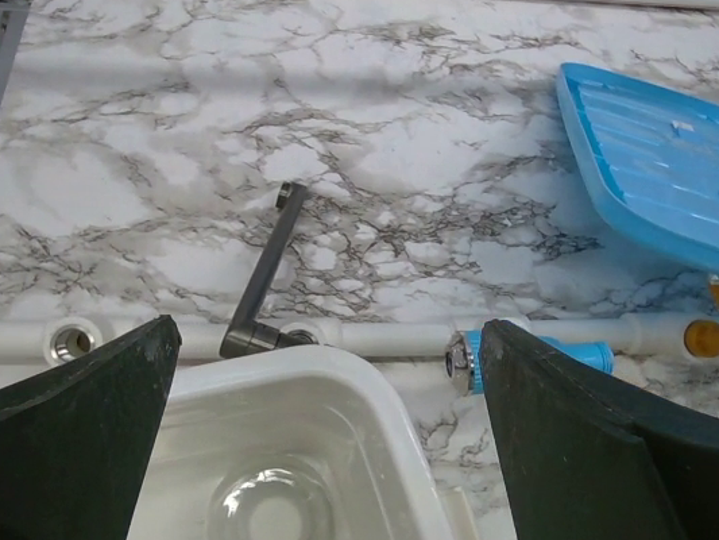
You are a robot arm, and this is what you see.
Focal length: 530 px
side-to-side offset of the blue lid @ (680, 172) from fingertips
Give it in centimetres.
right 25.6 cm

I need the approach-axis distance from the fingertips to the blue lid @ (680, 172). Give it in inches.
around 9.0 in

